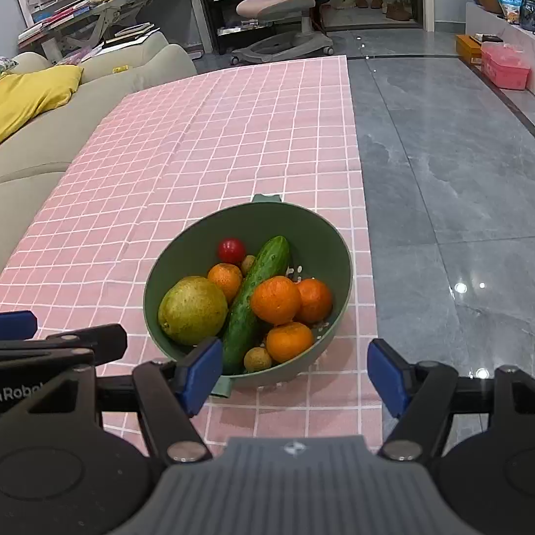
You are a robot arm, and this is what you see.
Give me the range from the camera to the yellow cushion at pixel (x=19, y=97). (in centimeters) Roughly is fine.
102 centimeters

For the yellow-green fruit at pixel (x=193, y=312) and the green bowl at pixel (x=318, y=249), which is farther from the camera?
the green bowl

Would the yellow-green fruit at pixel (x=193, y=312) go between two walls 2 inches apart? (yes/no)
no

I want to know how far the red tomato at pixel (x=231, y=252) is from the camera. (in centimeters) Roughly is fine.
39 centimeters

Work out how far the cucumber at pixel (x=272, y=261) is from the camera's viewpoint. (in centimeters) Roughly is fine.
38 centimeters

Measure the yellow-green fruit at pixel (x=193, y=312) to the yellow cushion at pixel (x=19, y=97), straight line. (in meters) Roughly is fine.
1.39 meters

